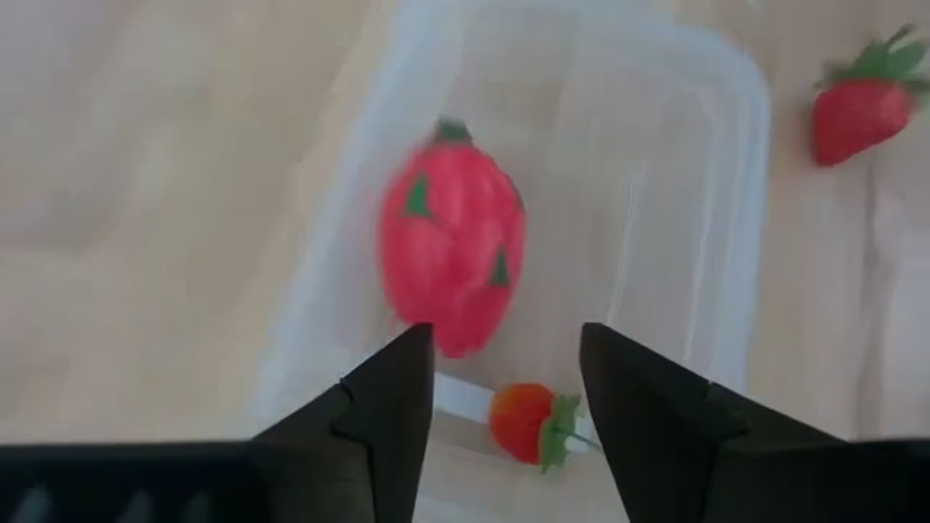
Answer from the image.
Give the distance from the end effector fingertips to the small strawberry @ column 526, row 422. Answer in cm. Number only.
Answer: 5.1
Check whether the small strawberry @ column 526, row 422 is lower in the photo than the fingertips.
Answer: yes
